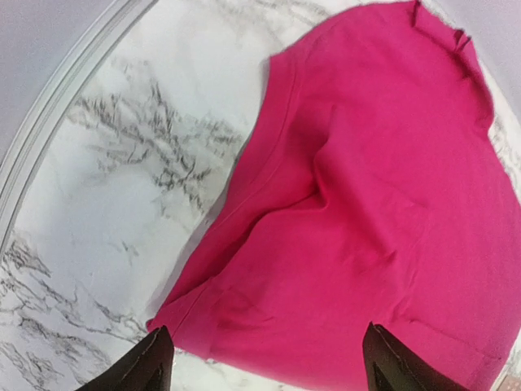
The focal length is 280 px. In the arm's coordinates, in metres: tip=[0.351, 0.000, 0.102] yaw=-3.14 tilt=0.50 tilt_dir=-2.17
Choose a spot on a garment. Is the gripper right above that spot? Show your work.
Garment: pixel (371, 209)
Spot straight below the gripper: (230, 280)
Gap right in the picture ≈ 0.107 m
Gap up in the picture ≈ 0.043 m
Picture right, in the arm's axes = (cos(yaw), sin(yaw)) = (cos(-3.14), sin(-3.14)) = (-1.000, -0.002)
Picture up, in the arm's axes = (-sin(yaw), cos(yaw)) = (0.002, -1.000)
Move = gap right × picture right + gap up × picture up = 0.107 × (-1.000, -0.002) + 0.043 × (0.002, -1.000) = (-0.107, -0.043) m
Target = tip + move = (0.351, 0.000) + (-0.107, -0.043) = (0.244, -0.043) m
Length of the move = √((-0.107)² + (-0.043)²) = 0.115 m
Lined up (within 0.02 m)? 0.115 ≥ 0.02, so no
